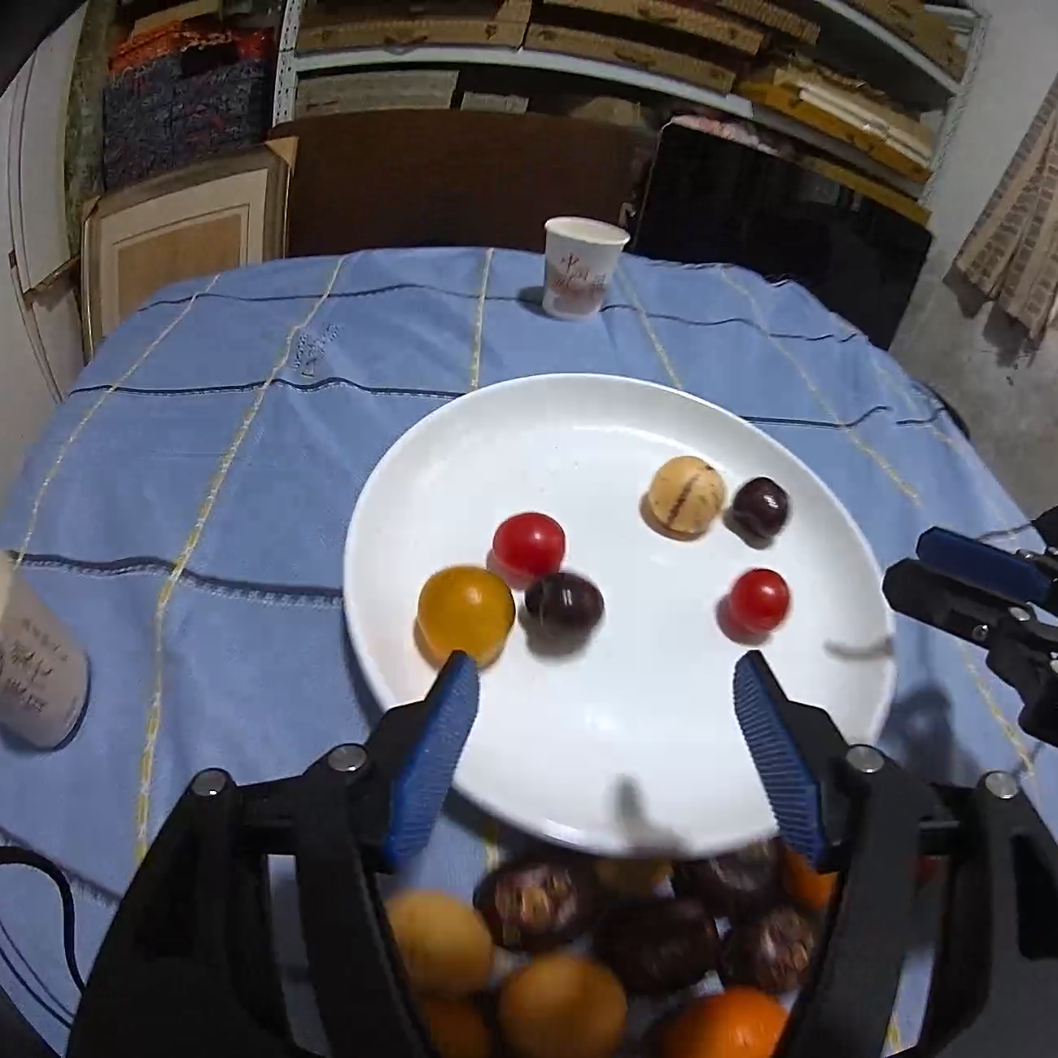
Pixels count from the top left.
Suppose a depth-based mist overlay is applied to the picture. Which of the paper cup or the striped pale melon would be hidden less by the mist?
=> The striped pale melon
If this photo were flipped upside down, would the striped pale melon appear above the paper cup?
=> Yes
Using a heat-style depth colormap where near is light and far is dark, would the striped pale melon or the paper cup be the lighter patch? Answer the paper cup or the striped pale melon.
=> The striped pale melon
